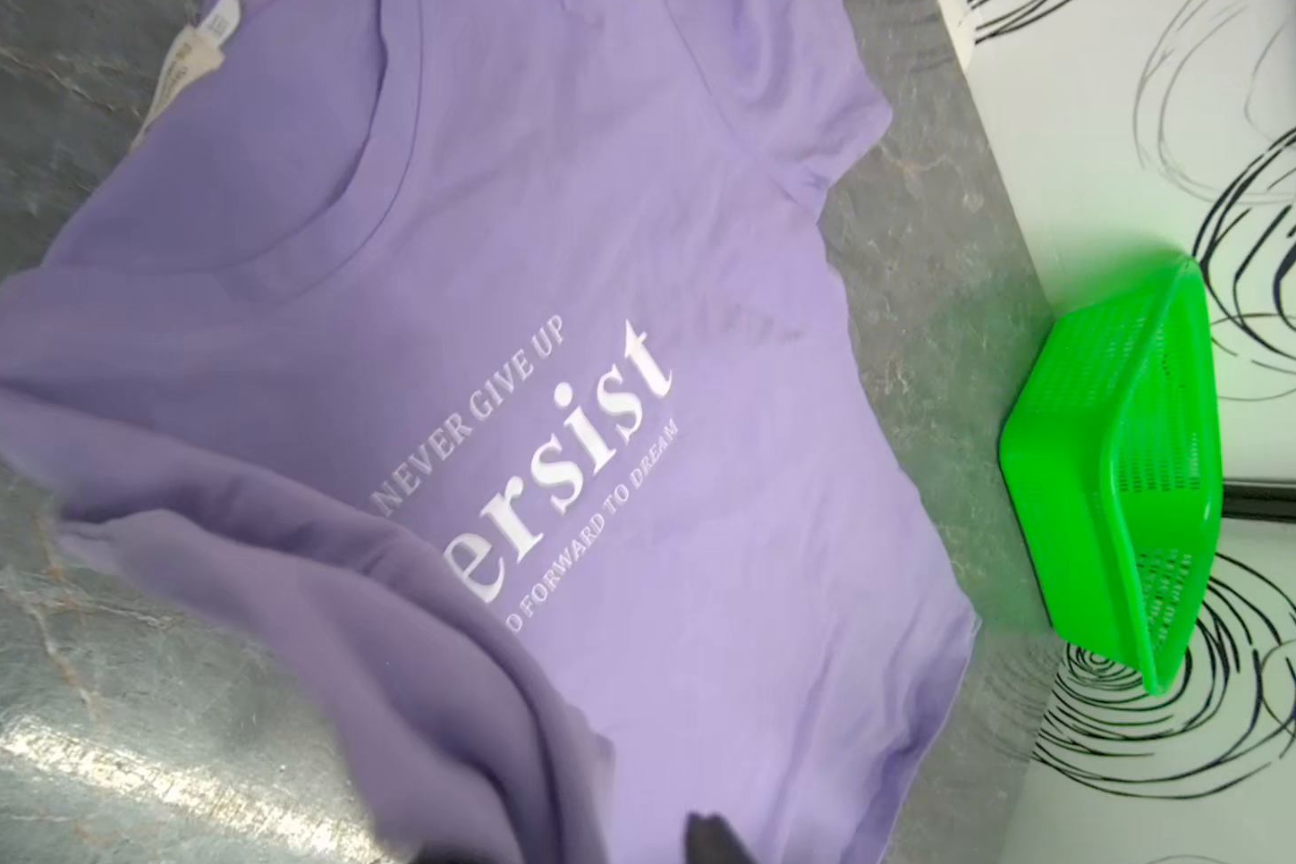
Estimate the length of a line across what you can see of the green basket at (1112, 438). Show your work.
Real span ≈ 33.6 cm
Edges: (1096, 306), (1130, 665)
Span in the image = √((1130 - 1096)² + (665 - 306)²) = 361 px
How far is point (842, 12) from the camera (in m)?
0.373
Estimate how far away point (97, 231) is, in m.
0.185
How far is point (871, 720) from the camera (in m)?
0.477
